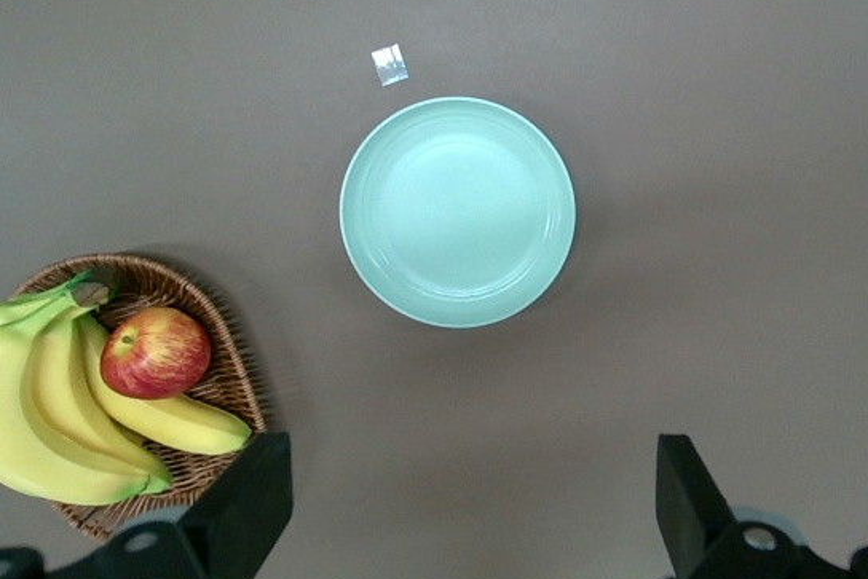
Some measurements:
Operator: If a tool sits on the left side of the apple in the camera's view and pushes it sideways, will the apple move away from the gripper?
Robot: no
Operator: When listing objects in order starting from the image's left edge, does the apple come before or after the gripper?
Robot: before
